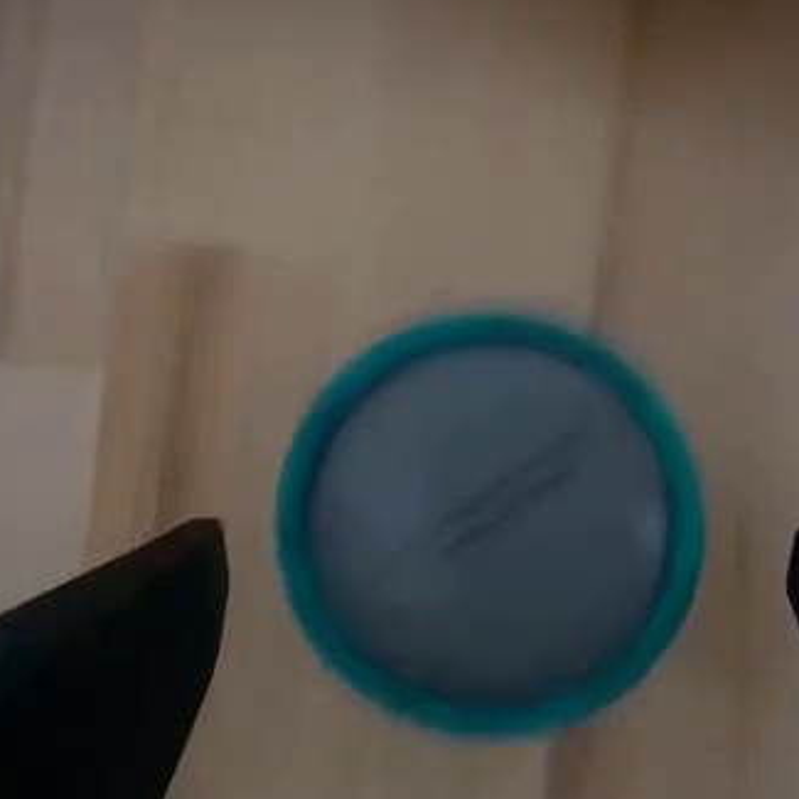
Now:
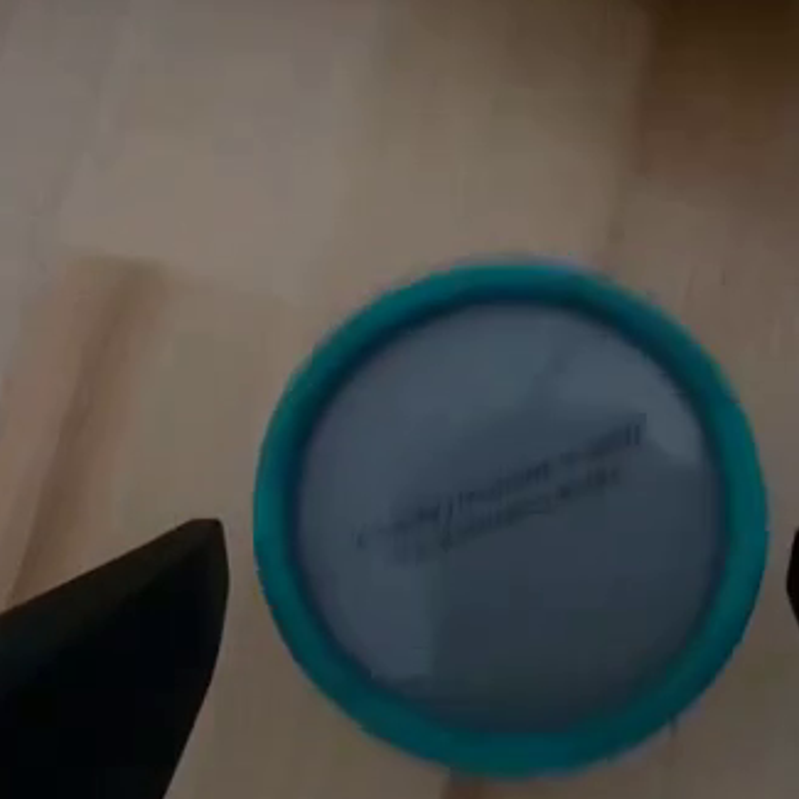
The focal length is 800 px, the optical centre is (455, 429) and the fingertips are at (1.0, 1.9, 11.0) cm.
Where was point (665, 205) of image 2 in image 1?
[659, 134]
